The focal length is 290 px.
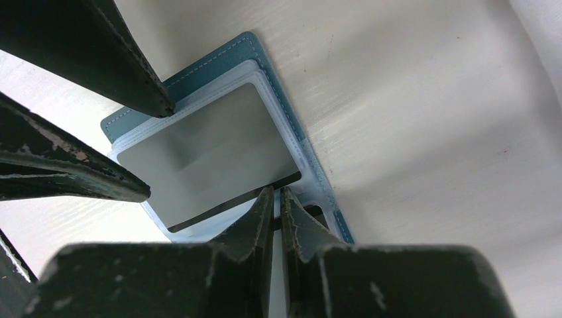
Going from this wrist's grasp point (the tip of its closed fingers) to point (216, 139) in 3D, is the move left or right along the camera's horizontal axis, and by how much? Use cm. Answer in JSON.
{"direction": "left", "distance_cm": 3.0}

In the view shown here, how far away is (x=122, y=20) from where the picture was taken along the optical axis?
0.104 meters

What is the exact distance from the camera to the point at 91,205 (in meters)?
0.187

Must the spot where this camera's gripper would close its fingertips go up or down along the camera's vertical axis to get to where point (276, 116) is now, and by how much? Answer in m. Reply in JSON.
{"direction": "up", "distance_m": 0.038}

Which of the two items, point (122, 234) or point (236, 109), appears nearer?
point (236, 109)

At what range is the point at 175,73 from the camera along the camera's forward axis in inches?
5.84

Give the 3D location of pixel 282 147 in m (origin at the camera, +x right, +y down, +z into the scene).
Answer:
(0.002, -0.006, 0.142)

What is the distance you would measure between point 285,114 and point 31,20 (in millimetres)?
102

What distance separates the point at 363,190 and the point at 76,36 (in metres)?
0.138

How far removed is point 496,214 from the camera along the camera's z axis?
137 millimetres

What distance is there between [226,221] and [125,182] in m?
0.063

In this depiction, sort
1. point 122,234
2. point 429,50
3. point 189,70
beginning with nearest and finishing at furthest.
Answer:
point 429,50 → point 189,70 → point 122,234

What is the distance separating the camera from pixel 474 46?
121mm

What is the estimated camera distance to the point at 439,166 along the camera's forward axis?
0.137m

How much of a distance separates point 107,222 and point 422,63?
0.206 meters

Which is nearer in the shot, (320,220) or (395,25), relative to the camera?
(395,25)

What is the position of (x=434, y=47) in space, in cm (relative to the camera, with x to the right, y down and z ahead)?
(6.8, -4.9, 12.5)

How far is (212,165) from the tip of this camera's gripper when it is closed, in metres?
0.036

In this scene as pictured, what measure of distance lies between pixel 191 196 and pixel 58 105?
10.2cm

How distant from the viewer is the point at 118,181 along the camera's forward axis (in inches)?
4.12

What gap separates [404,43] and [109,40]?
0.391 ft

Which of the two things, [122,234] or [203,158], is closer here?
[203,158]

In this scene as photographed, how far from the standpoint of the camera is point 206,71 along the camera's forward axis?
0.471 ft

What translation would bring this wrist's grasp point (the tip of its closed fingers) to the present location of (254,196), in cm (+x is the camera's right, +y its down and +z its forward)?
(-1.1, 0.2, 0.2)

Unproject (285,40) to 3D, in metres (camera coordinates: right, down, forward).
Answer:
(0.003, -0.057, 0.136)

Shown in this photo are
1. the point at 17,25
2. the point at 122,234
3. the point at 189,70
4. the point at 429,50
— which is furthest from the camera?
the point at 122,234

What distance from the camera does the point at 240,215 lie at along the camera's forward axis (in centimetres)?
15.5
